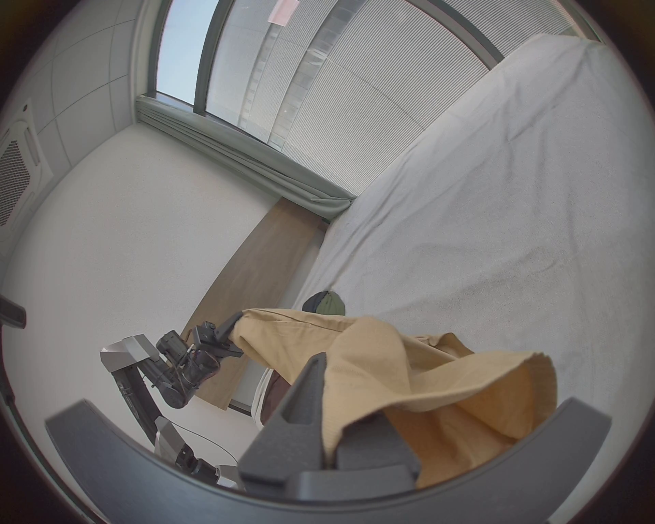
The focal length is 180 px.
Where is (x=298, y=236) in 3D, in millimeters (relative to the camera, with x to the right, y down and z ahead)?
(-216, -196, 1316)

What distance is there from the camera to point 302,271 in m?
1.278

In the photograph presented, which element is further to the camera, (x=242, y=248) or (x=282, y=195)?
(x=282, y=195)

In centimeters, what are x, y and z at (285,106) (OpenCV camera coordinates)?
(-28.7, -108.4, 96.3)

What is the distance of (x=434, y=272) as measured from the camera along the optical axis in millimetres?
294

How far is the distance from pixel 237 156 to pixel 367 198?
3.416ft

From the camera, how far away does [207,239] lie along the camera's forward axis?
1.027m

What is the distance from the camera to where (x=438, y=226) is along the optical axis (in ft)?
1.124

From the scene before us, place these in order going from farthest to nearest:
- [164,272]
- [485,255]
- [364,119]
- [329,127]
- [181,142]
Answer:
[181,142], [329,127], [364,119], [164,272], [485,255]

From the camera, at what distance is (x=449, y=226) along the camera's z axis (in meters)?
0.311

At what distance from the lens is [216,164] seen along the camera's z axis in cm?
126.9

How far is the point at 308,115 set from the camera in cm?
98.1

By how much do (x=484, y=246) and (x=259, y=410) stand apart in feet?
3.078

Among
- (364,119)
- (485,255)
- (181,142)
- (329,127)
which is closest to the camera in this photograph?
(485,255)

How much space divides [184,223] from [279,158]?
0.807m

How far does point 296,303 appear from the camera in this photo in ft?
3.136

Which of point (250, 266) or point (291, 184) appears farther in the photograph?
point (291, 184)

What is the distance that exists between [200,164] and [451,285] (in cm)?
182.2

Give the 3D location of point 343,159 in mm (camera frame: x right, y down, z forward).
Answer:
(120, -738, 1150)

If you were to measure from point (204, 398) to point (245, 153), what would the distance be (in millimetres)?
1584

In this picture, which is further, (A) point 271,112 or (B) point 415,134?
(A) point 271,112

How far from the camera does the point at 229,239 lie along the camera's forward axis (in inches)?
43.31

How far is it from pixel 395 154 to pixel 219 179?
136.2cm
